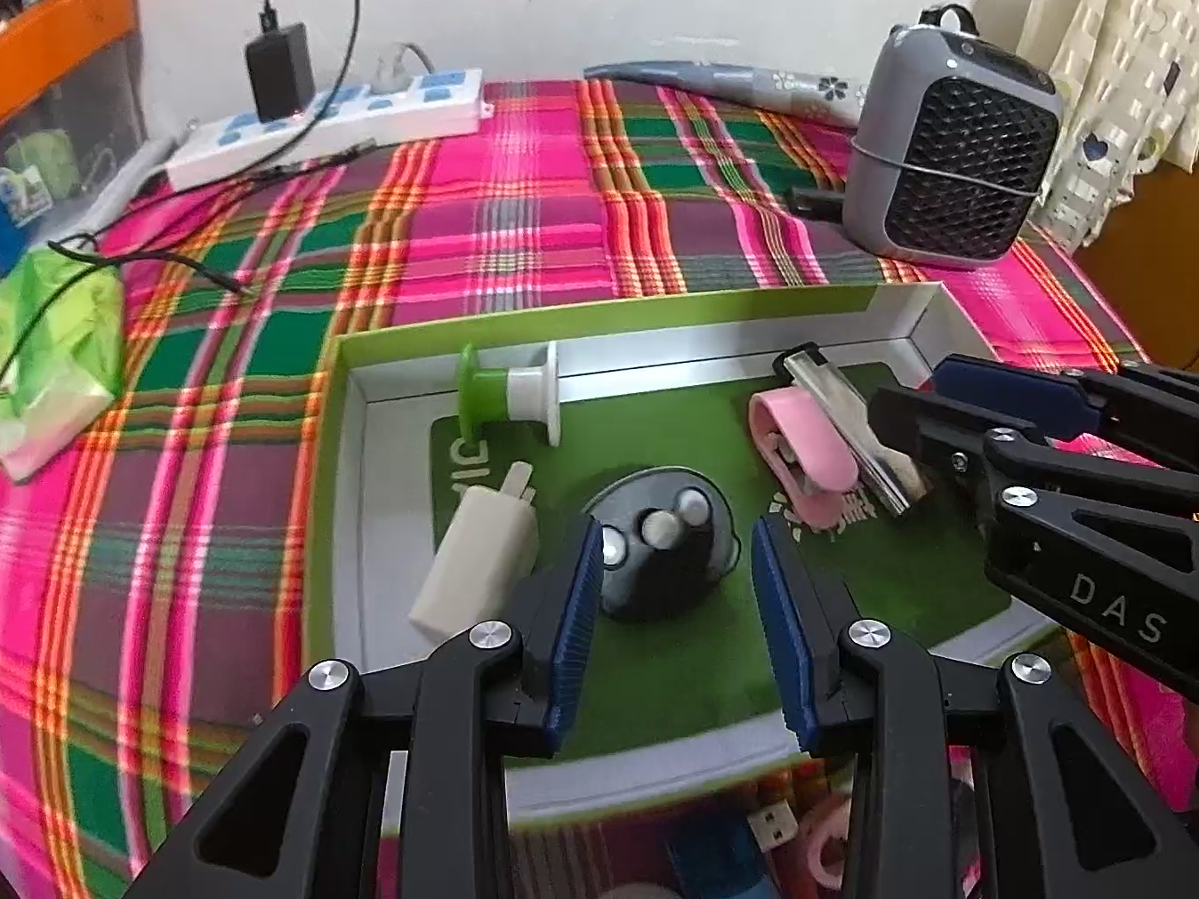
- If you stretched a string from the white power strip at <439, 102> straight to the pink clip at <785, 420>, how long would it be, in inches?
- 11.8 in.
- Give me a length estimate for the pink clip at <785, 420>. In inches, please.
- 1.8 in.
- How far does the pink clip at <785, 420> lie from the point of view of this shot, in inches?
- 6.7 in.
